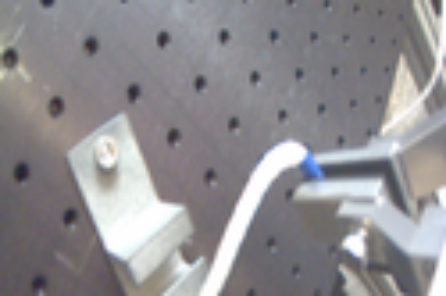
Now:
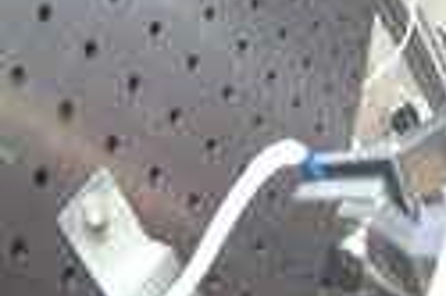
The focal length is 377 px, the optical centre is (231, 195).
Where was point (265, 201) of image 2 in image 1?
[282, 199]
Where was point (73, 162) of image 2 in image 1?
[91, 99]
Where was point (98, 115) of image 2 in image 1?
[123, 60]
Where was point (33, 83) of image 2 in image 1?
[63, 10]
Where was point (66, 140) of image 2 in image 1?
[87, 76]
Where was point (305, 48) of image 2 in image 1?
[334, 57]
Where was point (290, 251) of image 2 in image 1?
[302, 258]
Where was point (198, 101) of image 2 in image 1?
[225, 76]
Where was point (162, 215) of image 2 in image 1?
[176, 181]
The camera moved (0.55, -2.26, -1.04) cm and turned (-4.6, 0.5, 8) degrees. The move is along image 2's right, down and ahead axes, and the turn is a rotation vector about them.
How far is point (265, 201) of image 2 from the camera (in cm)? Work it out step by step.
Match in image 1: (282, 199)
Lens distortion: small
Without the rotation = (282, 199) rotated by (4.6, -0.5, -8) degrees = (277, 162)
Shift in y = 162 - 201 = -39 px
Pixels from centre = 162 - 195 = -33 px
Depth = (focal length * move down - pixels from centre * move ahead) / shift = (377 * (-2.26) - (-33) * (-1.04)) / (-39) = (-852.02 - 34.32) / (-39) = -886.34 / (-39) = 22.7 cm
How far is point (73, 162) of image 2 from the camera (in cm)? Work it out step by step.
Match in image 1: (91, 99)
Lens distortion: too large to triangulate
Estimated depth: about 15.6 cm
